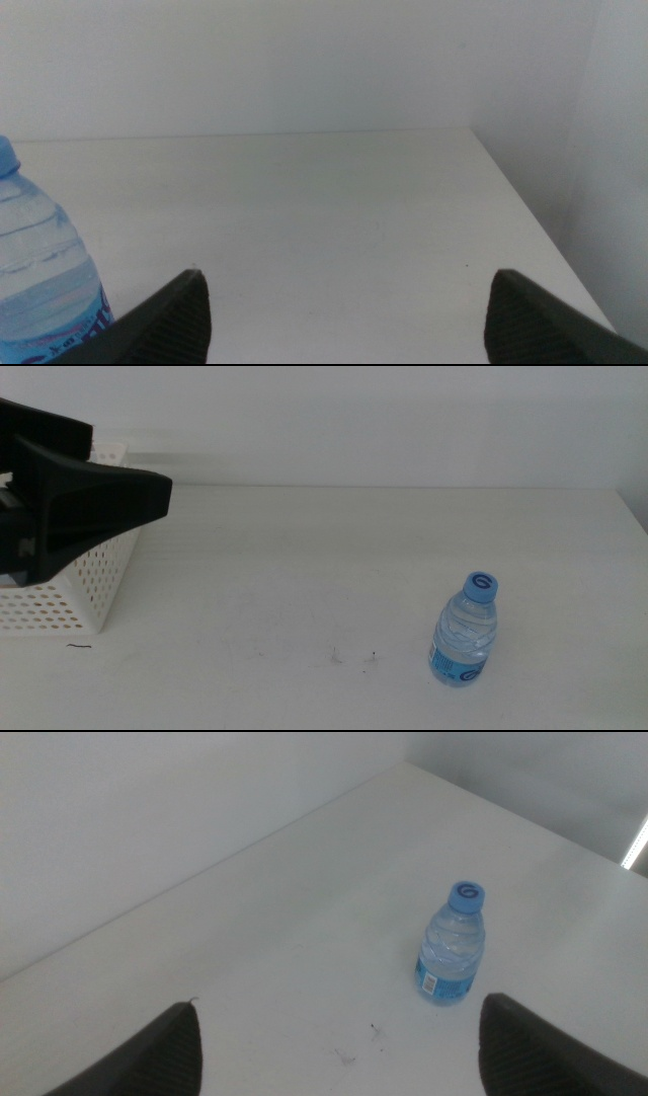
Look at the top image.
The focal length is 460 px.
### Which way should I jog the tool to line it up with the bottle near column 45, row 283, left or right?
My answer: left.

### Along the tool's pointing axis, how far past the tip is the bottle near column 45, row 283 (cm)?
Something like 10.6 cm.

